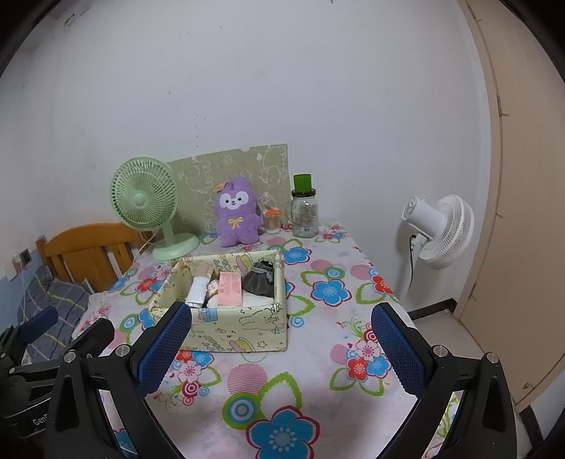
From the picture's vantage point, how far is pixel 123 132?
58.0 cm

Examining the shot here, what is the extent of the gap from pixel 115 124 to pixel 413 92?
1160 millimetres

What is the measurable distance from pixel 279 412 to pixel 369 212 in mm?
746

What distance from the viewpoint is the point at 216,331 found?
0.273 m

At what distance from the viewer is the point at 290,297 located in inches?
16.38

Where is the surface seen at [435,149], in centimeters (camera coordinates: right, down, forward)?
(65.1, -38.7, 68.3)

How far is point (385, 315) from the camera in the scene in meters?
0.092

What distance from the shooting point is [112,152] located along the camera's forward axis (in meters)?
0.604

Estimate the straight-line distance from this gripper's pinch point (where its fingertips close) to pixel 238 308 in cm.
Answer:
14.9

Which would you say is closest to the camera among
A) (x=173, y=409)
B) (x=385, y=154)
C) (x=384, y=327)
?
(x=384, y=327)

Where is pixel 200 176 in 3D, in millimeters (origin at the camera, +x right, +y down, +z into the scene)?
(-279, -225, 692)

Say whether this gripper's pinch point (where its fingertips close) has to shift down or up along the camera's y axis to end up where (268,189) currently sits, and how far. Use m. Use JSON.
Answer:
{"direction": "up", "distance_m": 0.215}

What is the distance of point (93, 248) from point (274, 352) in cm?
96.8

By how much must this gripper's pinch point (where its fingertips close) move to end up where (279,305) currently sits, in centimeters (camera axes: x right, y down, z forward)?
(-0.2, 4.3, 13.3)

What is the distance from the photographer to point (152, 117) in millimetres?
576

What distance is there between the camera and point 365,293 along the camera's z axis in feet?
1.314

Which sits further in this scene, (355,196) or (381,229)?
(381,229)

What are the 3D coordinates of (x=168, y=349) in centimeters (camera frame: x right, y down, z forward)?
(-4.9, 4.7, 7.7)

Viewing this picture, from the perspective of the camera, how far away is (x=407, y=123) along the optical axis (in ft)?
2.102

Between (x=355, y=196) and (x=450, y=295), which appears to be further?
(x=450, y=295)

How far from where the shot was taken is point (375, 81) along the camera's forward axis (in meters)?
0.573

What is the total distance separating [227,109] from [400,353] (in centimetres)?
75.1

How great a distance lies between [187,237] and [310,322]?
532 millimetres

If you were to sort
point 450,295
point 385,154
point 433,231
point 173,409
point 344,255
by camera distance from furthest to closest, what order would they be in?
1. point 450,295
2. point 385,154
3. point 433,231
4. point 344,255
5. point 173,409

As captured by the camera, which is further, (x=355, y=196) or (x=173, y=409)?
(x=355, y=196)

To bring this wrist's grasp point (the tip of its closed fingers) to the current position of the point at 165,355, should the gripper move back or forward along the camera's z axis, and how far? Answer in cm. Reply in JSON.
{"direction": "back", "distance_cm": 5.5}

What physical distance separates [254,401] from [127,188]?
566 millimetres
